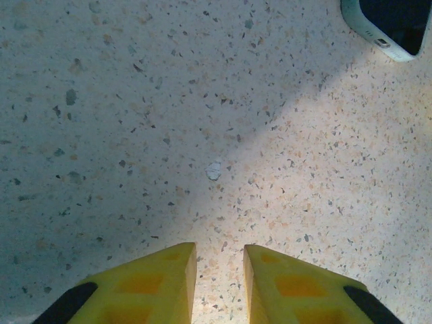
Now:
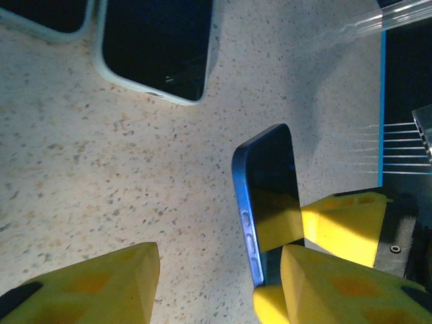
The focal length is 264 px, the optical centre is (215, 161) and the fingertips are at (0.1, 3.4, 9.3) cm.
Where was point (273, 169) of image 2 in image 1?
out of view
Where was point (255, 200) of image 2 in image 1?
out of view
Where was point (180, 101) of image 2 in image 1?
[401, 53]
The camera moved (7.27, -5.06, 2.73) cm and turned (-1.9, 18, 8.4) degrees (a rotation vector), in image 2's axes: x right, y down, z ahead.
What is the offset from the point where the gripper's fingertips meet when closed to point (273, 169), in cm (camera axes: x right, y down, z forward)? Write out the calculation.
Same point in image 1: out of view, so can't triangulate
Depth by eye ~ 14.7 cm
Right of the camera = (x - centre x) * depth / focal length = (273 - 215) * 14.7 / 264 = 3.2 cm
Down from the camera = (y - centre y) * depth / focal length = (169 - 161) * 14.7 / 264 = 0.4 cm
From the fingertips = (right, down, depth) - fingertips = (3.2, 0.4, 14.7) - (0.1, 3.4, 9.3) = (3.1, -3.0, 5.4) cm
If I closed now, would that point be between the fingertips? no
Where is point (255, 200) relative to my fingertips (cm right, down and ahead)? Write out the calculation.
Same point in image 1: out of view, so can't triangulate
Depth by eye ~ 12.9 cm
Right of the camera = (x - centre x) * depth / focal length = (255 - 215) * 12.9 / 264 = 2.0 cm
Down from the camera = (y - centre y) * depth / focal length = (200 - 161) * 12.9 / 264 = 1.9 cm
From the fingertips = (right, down, depth) - fingertips = (2.0, 1.9, 12.9) - (0.1, 3.4, 9.3) = (1.9, -1.5, 3.6) cm
If I closed now, would that point be between the fingertips? no
